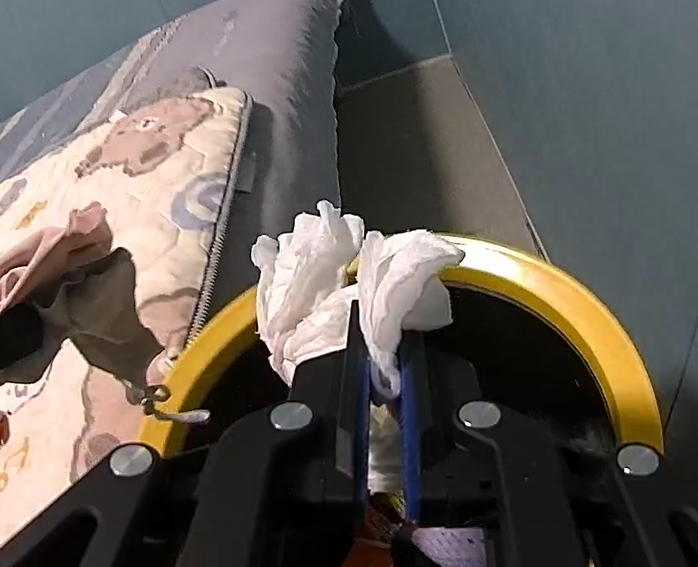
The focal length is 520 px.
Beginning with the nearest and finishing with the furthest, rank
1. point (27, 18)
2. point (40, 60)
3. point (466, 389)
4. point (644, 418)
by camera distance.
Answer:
point (466, 389) < point (644, 418) < point (27, 18) < point (40, 60)

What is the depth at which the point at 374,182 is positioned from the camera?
131.2 cm

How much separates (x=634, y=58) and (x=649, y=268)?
0.186m

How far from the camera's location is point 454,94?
144.8cm

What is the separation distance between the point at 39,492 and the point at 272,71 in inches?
28.41

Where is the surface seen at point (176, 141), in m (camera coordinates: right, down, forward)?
(-0.221, -0.171, 0.609)

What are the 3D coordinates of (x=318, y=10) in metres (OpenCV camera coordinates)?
(-0.082, -0.658, 1.129)

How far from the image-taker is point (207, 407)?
0.306 meters

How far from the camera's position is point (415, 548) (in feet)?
1.227

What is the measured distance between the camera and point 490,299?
0.286m

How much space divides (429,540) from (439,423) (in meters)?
0.338

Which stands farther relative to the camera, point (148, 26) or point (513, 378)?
point (148, 26)

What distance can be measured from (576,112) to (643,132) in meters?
0.168

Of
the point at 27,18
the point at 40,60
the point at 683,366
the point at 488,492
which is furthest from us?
the point at 40,60

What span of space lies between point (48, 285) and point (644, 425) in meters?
0.240

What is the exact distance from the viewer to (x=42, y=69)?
1.604 meters

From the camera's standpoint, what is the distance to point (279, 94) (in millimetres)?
758

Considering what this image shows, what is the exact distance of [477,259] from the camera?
11.20 inches

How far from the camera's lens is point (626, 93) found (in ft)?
1.027

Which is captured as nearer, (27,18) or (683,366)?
(683,366)

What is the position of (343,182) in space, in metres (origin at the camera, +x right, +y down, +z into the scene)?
(-0.015, -0.269, 1.360)

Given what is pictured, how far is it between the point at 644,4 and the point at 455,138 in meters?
1.099

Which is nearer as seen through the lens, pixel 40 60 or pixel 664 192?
pixel 664 192
